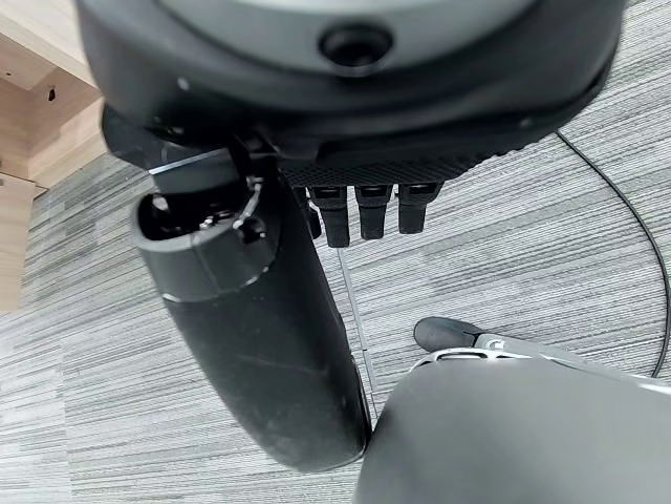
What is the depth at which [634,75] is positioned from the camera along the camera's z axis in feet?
1.698

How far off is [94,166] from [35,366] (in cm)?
78.2

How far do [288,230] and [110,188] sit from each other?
126.6 centimetres

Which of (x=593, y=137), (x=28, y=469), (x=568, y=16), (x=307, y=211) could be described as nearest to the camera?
(x=568, y=16)

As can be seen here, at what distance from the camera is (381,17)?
43mm

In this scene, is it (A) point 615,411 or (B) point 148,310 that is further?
(B) point 148,310

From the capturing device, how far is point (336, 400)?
0.322 ft

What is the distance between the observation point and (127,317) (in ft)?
3.149

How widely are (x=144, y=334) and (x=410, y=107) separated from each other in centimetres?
105.6

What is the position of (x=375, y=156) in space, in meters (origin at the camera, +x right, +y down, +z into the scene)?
(0.009, -0.023, 0.069)

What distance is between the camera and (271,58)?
0.152ft

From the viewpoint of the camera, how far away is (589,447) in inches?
4.20

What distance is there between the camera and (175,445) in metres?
0.828

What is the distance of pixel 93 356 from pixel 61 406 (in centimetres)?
25.8

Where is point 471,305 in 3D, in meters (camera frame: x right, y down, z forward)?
(0.246, 0.076, 0.573)

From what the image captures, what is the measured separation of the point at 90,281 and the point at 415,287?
3.525ft

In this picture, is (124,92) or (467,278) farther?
(467,278)

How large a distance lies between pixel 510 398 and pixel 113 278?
116.7cm

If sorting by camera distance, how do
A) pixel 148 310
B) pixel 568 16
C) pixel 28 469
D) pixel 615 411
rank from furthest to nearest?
pixel 28 469 → pixel 148 310 → pixel 615 411 → pixel 568 16

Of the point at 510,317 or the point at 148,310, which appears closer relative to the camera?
the point at 510,317

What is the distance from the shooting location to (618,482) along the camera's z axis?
9.4 centimetres

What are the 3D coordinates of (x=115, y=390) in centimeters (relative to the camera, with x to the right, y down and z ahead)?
(-65.4, 38.1, 95.7)

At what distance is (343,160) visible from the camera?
7.1 cm
